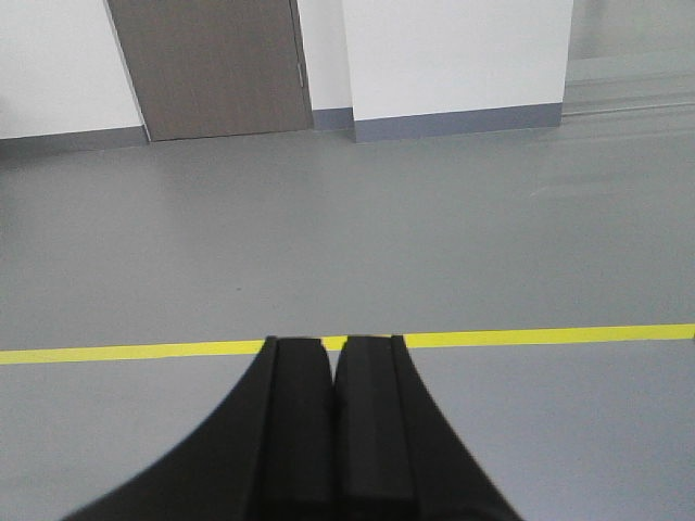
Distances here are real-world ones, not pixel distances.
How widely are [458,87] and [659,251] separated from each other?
46.01 inches

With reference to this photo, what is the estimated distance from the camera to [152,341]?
59.60 inches

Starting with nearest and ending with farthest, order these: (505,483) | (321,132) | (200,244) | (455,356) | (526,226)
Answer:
1. (505,483)
2. (455,356)
3. (526,226)
4. (200,244)
5. (321,132)

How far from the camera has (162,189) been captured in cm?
239.9

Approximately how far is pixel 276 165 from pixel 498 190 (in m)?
1.007

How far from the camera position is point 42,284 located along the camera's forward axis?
6.041 ft

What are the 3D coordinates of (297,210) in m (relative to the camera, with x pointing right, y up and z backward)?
(-0.147, 0.102, -2.073)

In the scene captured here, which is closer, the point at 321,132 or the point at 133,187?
the point at 133,187

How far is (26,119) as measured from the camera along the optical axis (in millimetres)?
2930

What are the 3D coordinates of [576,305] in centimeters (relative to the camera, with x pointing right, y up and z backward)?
(63.3, -18.2, -142.2)

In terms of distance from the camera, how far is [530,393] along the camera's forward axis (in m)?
1.192

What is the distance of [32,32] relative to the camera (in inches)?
105.70

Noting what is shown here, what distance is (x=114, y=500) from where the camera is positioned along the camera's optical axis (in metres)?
0.089

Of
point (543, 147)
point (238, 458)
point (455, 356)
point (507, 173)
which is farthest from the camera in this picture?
point (543, 147)

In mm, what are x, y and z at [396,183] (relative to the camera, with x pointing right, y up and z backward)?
(249, 211, -2162)

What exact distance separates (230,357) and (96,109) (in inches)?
79.76

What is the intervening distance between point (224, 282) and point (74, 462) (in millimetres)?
669

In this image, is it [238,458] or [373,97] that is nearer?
[238,458]

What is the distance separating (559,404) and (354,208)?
1.062 metres

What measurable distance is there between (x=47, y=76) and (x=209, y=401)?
89.41 inches

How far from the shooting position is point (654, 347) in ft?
4.142

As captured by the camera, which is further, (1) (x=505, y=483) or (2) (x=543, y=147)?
(2) (x=543, y=147)

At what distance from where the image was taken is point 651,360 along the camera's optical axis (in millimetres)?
1231
